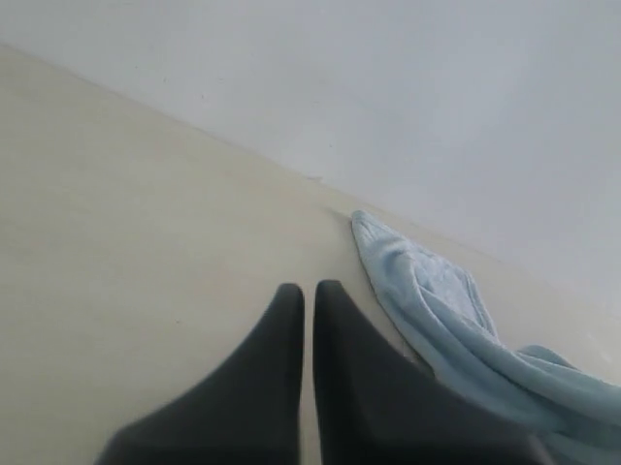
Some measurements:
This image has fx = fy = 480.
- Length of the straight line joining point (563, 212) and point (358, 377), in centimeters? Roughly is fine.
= 98
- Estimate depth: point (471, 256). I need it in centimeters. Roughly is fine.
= 90
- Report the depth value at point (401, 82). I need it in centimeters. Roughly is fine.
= 71
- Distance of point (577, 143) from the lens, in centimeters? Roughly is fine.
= 83
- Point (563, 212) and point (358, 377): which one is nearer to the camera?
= point (358, 377)
